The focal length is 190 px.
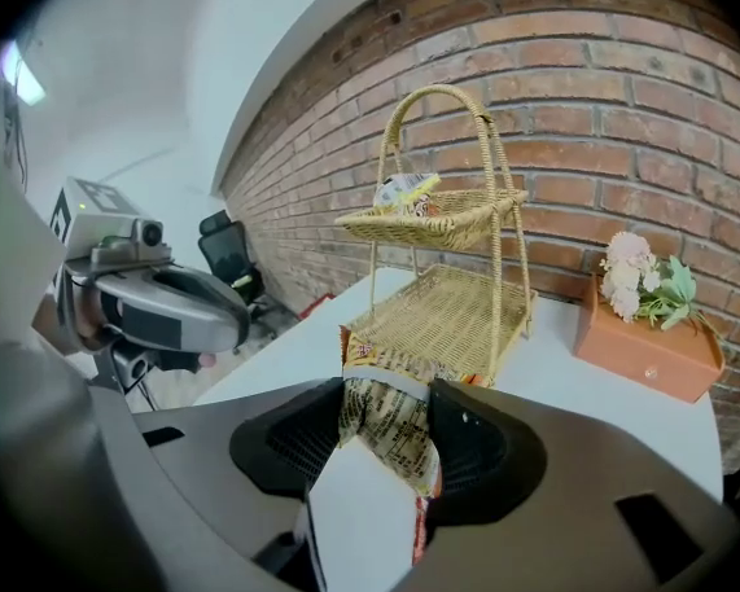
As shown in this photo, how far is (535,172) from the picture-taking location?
224 mm

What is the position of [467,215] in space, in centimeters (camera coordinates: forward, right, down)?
(11.4, 6.3, -5.3)

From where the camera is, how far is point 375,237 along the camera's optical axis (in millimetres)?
199

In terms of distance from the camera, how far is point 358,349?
111mm

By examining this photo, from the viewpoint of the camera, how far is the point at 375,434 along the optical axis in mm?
88

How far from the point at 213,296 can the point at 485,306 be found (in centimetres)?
36.9

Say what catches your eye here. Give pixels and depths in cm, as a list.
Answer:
- packet [390, 441]: 8.5 cm
- basket [442, 305]: 35.2 cm

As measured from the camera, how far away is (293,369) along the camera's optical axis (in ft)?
1.106

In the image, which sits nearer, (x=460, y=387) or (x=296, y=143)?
(x=460, y=387)

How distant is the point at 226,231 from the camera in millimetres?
1630

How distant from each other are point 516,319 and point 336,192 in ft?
1.975

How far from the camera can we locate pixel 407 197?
0.580 ft

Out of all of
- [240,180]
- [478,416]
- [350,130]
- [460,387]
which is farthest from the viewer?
[240,180]

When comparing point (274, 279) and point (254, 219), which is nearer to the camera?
point (254, 219)

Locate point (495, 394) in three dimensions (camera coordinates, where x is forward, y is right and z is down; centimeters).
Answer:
(6.6, 5.0, 4.1)

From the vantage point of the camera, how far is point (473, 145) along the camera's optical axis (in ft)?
0.886

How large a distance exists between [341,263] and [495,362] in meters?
0.685

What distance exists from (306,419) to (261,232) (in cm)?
163.0
